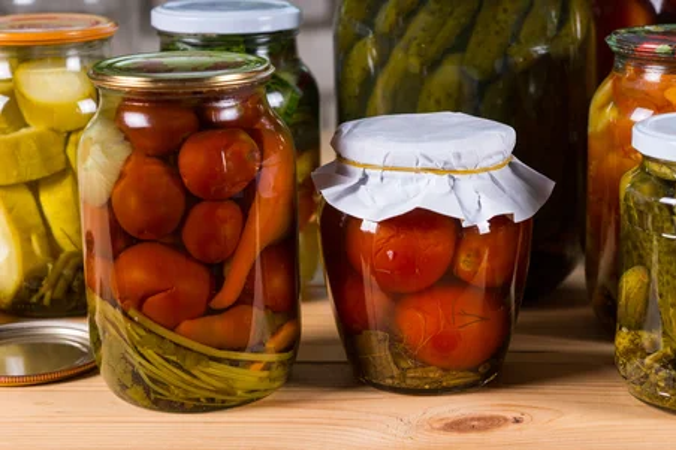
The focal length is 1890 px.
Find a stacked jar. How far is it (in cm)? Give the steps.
Position in the image: (189, 232)
Opposite edges: (180, 53), (198, 408)
Apparent span = √((198 − 180)² + (408 − 53)²) = 355 px
Physical span ≈ 16.6 cm
Distance from the camera = focal length × physical span / apparent span = 1890 × 16.6 / 355 = 88.4 cm
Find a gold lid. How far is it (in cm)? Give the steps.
Position in the image: (181, 72)
Opposite edges: (88, 74), (272, 69)
Apparent span = √((272 − 88)² + (74 − 69)²) = 184 px
Physical span ≈ 8.5 cm
Distance from the camera = focal length × physical span / apparent span = 1890 × 8.5 / 184 = 87.3 cm
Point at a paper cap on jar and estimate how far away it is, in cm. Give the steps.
Position in the image: (429, 169)
Opposite edges: (322, 166), (552, 184)
Apparent span = √((552 − 322)² + (184 − 166)²) = 231 px
Physical span ≈ 11.0 cm
Distance from the camera = focal length × physical span / apparent span = 1890 × 11.0 / 231 = 90.0 cm
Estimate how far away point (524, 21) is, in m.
1.004
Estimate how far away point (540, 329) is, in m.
1.036
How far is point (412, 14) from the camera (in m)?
1.003
